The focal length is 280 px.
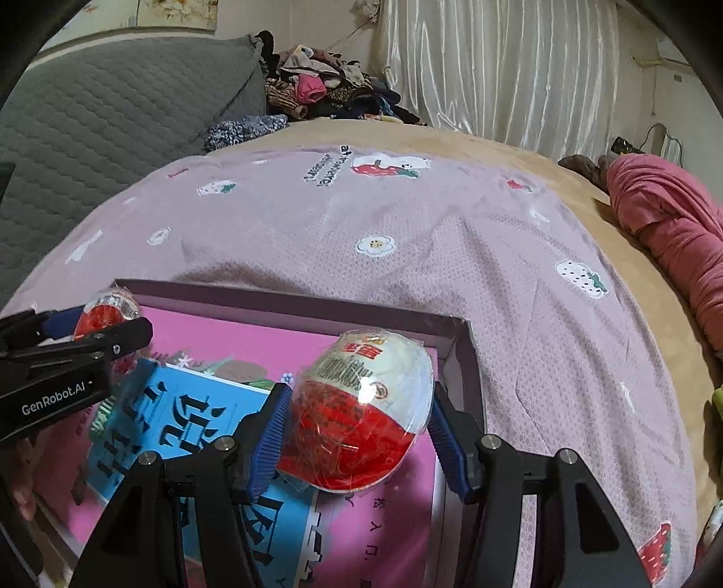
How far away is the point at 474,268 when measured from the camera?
0.773ft

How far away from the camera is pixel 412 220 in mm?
292

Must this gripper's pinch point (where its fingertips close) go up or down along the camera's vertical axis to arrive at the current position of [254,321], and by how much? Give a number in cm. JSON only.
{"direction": "up", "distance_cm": 3.2}

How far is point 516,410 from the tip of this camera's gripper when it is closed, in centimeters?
10.4

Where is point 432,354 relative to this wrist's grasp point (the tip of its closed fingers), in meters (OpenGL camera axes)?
(0.047, 0.012, -0.046)

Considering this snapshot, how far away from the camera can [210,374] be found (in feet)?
0.546

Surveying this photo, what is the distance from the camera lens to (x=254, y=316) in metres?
0.197

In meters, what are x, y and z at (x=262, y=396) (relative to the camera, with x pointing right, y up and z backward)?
(-0.059, -0.049, -0.159)

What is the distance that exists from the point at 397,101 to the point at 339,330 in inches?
78.12

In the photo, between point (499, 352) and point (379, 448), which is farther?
point (499, 352)

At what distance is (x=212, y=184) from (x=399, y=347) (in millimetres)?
468

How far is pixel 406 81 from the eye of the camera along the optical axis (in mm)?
1520

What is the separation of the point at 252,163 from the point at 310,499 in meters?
0.567

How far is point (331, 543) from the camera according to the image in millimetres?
102

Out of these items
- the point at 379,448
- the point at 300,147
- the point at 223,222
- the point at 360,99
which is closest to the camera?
the point at 379,448

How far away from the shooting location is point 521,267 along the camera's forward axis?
9.64 inches

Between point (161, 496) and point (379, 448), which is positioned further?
point (379, 448)

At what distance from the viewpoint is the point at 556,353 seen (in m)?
0.177

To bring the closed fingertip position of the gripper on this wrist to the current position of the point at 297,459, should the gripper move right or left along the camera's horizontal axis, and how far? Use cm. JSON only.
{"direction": "left", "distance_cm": 2.5}

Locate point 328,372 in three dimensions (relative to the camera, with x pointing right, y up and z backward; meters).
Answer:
(-0.011, -0.020, -0.097)

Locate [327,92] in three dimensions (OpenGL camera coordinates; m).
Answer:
(-0.171, 1.234, -1.158)

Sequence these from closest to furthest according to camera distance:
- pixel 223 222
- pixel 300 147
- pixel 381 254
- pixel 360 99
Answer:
pixel 381 254 < pixel 223 222 < pixel 300 147 < pixel 360 99

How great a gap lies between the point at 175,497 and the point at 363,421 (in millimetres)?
68

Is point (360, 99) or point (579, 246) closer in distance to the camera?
point (579, 246)

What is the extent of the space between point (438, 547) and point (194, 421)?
0.156 metres

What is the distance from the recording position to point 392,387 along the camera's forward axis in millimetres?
92

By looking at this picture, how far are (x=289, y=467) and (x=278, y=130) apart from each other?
1235 millimetres
